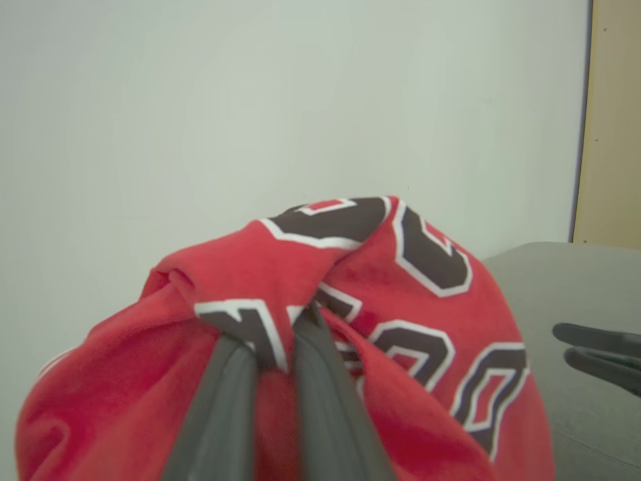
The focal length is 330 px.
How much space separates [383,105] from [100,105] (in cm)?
55.3

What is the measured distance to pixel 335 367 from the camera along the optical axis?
0.068m

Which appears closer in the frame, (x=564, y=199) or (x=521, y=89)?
(x=521, y=89)

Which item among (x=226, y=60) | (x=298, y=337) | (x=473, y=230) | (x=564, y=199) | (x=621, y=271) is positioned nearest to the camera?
(x=298, y=337)

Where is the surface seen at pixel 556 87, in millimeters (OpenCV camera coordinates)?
(752, -486, 1116)

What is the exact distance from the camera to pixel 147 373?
91mm

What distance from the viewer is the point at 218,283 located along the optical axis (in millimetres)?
81

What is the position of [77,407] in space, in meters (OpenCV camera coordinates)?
(-0.073, 0.051, 0.087)

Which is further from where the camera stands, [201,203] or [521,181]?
[521,181]

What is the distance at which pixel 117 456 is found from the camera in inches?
3.00

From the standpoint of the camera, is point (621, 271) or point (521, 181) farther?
point (521, 181)

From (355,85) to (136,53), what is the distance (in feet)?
1.361

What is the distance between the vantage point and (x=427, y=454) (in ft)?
0.260

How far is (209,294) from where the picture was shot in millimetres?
79

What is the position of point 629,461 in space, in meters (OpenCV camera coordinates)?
(0.331, 0.236, 0.349)

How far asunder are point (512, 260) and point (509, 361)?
91.7 cm

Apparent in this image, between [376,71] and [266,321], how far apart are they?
749mm

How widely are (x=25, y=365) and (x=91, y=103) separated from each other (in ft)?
1.253

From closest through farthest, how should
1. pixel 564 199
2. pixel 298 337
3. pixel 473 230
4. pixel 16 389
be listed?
pixel 298 337, pixel 16 389, pixel 473 230, pixel 564 199

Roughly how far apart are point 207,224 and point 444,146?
2.074ft

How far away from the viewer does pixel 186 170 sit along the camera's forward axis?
51.4 centimetres

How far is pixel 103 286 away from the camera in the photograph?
1.494ft

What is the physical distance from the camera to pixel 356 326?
0.102m
